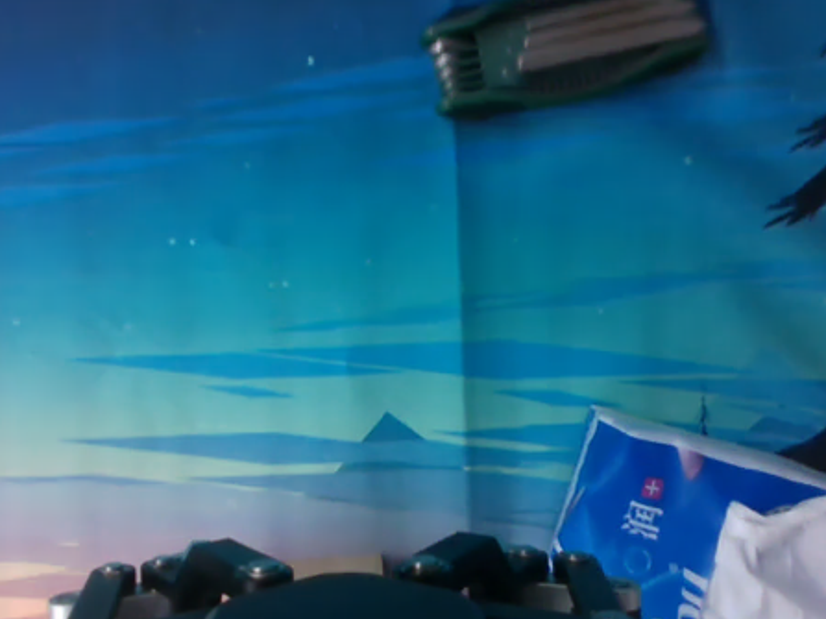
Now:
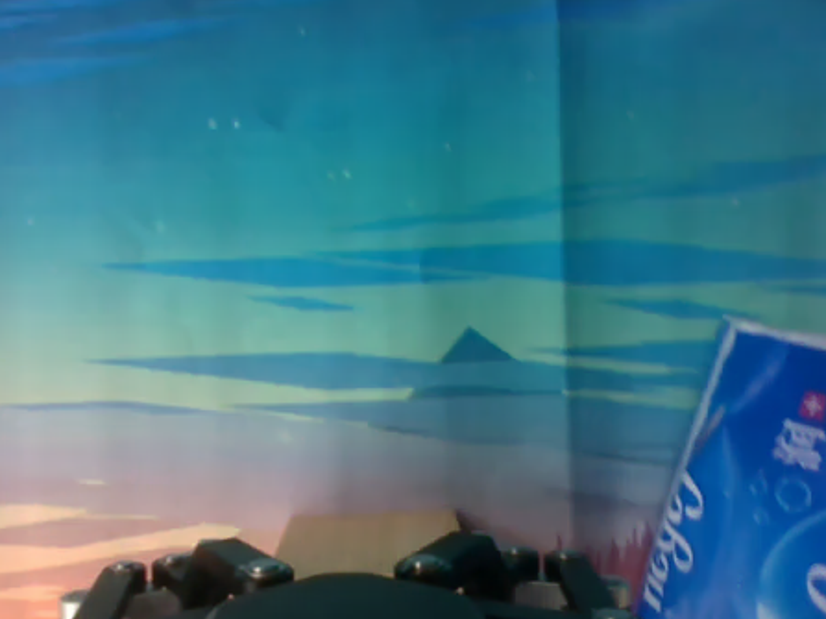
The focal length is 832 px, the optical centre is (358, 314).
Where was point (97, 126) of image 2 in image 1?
[72, 242]
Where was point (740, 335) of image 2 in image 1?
[600, 425]
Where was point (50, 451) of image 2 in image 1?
[31, 517]
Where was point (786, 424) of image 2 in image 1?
[632, 503]
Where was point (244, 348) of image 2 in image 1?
[198, 429]
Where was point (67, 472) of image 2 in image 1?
[46, 534]
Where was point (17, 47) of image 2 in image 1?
[4, 174]
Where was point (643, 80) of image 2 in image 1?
[529, 211]
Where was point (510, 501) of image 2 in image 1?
hidden
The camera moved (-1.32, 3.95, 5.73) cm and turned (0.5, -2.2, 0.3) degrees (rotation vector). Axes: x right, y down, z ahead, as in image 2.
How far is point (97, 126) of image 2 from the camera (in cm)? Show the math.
Match in image 1: (72, 242)
Lens distortion: small
Corrected for the turn = (72, 242) rotated by (-0.5, 2.2, -0.3) degrees = (107, 252)
Parallax in y = 252 - 126 = 126 px
Pixels from centre = 252 - 314 = -62 px
Depth = (focal length * move down - pixels from centre * move ahead) / parallax = (832 * 3.95 - (-62) * 5.73) / 126 = (3286.4 - (-355.26)) / 126 = 3641.66 / 126 = 28.9 cm
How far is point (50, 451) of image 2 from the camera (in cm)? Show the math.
Match in image 1: (31, 517)
Lens distortion: small
Corrected for the turn = (31, 517) rotated by (-0.5, 2.2, -0.3) degrees = (68, 523)
Parallax in y = 523 - 451 = 72 px
Pixels from centre = 523 - 314 = 209 px
Depth = (focal length * move down - pixels from centre * move ahead) / parallax = (832 * 3.95 - 209 * 5.73) / 72 = (3286.4 - 1197.57) / 72 = 2088.83 / 72 = 29.0 cm
